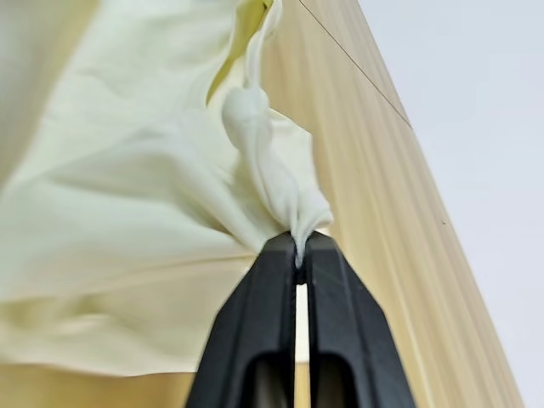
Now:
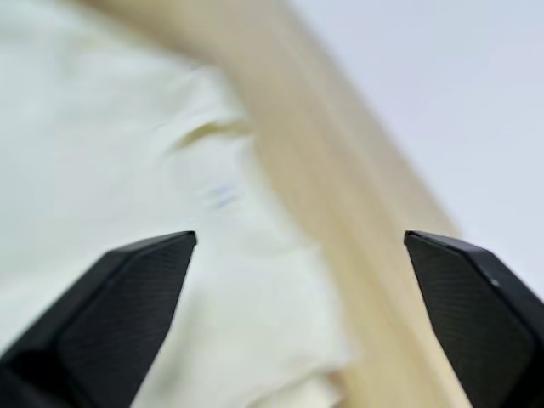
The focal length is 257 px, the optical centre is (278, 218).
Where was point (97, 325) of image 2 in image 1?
on the gripper
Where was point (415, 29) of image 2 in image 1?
[480, 121]
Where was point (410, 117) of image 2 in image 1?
[461, 191]
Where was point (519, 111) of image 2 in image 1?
out of view
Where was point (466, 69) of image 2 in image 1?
[517, 164]
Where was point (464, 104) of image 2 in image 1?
[510, 191]
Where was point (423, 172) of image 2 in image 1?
[463, 238]
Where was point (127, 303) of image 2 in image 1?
on the gripper
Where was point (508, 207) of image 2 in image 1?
[530, 287]
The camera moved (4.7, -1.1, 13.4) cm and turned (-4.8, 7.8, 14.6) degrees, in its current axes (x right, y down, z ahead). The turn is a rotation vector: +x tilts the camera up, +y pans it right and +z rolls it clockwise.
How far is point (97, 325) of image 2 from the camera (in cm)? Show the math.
Match in image 1: it moves with the camera, so can't triangulate
Depth ~ 5.3 cm
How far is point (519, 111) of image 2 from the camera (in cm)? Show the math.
Match in image 1: out of view, so can't triangulate
Depth ~ 42.1 cm
